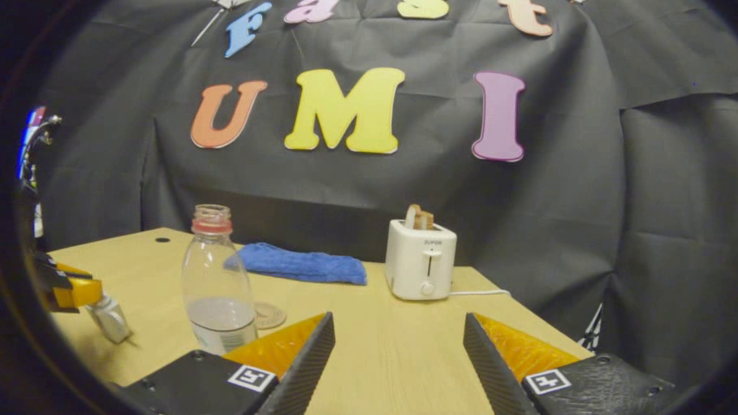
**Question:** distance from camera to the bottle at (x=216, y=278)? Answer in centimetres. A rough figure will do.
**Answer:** 18 centimetres

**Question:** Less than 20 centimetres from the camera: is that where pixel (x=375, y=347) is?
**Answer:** no

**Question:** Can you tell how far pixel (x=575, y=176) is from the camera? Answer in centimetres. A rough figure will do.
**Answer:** 64 centimetres

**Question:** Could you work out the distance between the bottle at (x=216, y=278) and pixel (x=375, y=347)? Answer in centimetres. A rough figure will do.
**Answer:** 27 centimetres

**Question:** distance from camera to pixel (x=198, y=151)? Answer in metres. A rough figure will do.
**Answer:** 0.81 metres

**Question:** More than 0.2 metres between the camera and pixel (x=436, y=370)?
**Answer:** yes

